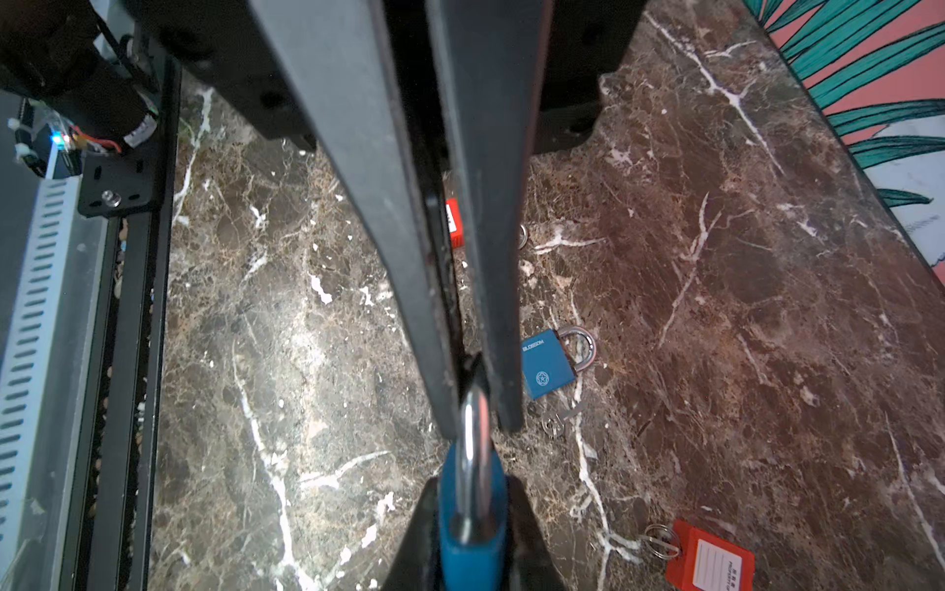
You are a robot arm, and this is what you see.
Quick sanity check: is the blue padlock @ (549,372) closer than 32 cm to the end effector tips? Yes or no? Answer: yes
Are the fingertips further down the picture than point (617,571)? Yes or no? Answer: no
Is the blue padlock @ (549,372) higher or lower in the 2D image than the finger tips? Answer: higher
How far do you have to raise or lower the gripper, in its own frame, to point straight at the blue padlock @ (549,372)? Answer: down: 8.1 cm
